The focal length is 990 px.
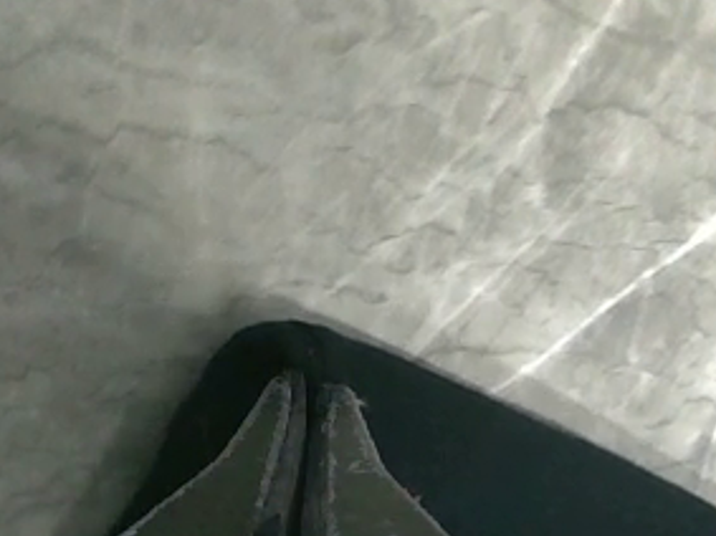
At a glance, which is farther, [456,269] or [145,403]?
[456,269]

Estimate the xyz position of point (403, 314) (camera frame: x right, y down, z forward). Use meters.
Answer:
(0.008, 0.009, 0.183)

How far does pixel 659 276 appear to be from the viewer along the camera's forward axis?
22.5 centimetres

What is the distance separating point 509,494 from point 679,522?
0.066 metres

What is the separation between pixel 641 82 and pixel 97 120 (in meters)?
0.116

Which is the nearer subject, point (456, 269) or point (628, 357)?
point (456, 269)

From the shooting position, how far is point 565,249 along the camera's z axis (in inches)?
8.03

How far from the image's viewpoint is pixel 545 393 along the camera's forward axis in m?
0.212

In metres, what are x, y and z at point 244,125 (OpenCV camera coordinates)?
(-0.018, -0.022, 0.154)

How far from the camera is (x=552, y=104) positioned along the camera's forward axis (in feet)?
0.627

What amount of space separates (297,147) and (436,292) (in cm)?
4.3

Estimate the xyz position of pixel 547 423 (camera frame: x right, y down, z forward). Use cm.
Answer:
(4.1, 3.4, 21.3)

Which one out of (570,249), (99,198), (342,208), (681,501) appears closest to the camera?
(99,198)

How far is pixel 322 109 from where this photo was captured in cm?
16.1

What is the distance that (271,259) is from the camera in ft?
0.534

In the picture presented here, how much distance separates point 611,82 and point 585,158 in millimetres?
16

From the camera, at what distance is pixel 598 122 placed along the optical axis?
199 millimetres

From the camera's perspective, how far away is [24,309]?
141mm

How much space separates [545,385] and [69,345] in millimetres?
106

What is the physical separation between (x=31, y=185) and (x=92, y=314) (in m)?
0.022

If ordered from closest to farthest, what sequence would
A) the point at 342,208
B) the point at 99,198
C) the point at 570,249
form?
the point at 99,198, the point at 342,208, the point at 570,249

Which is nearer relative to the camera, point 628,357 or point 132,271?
point 132,271

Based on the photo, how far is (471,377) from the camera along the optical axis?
0.648ft
